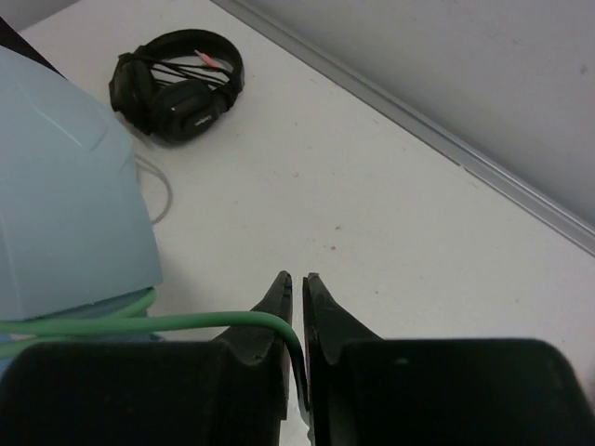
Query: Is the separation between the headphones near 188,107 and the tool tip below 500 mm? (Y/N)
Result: Y
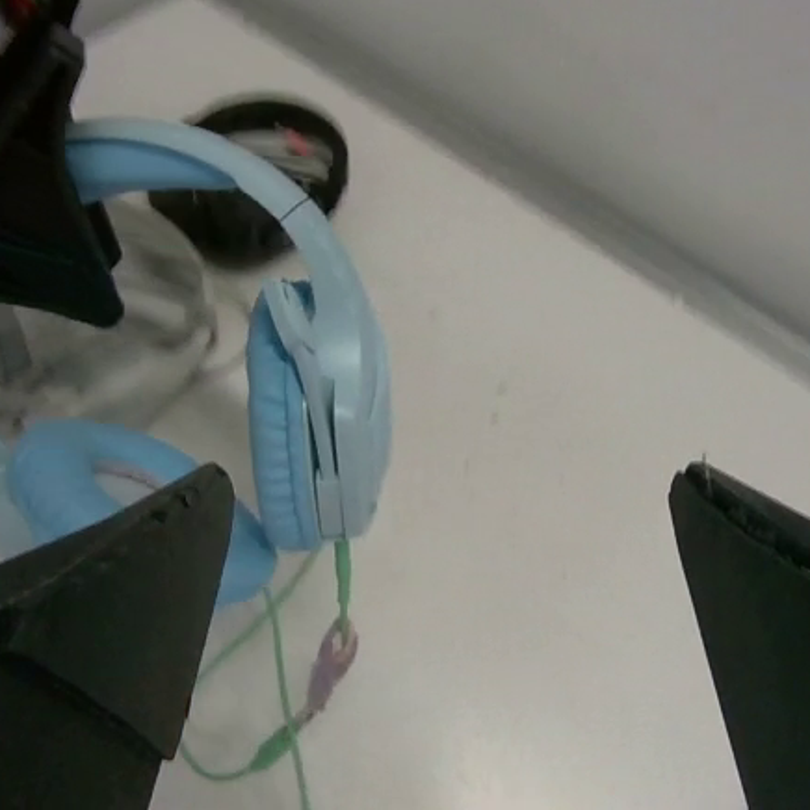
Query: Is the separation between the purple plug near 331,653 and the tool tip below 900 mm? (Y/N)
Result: Y
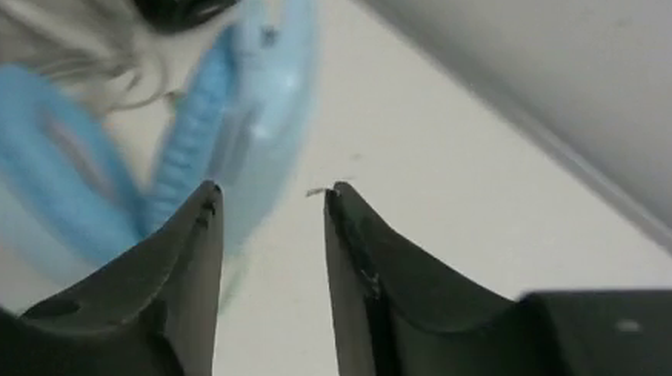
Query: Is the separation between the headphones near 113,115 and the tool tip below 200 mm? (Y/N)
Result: N
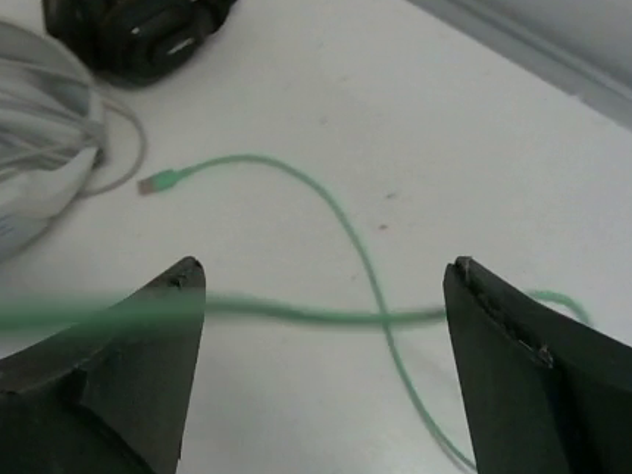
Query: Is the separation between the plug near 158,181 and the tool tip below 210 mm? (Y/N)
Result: N
